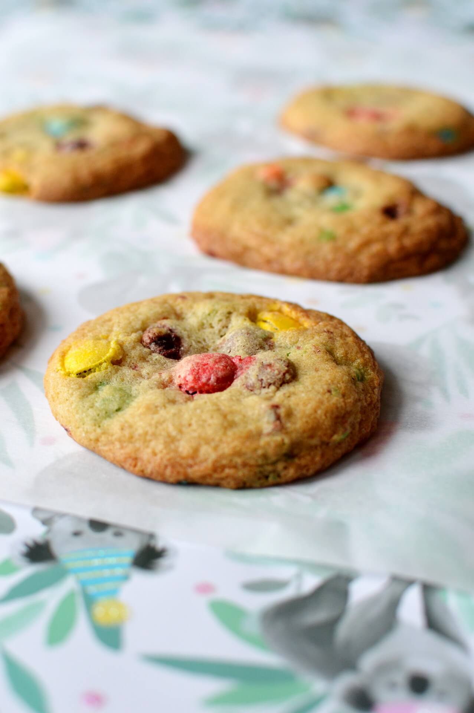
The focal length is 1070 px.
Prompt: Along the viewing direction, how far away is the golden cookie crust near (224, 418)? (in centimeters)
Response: 22.3 cm

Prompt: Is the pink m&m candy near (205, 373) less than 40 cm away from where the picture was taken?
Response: yes

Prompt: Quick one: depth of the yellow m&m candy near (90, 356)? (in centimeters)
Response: 24.0 cm

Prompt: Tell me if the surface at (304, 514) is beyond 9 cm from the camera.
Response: yes

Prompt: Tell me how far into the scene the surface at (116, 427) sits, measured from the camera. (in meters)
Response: 0.225 m

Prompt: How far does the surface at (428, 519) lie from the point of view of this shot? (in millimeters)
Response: 213 mm

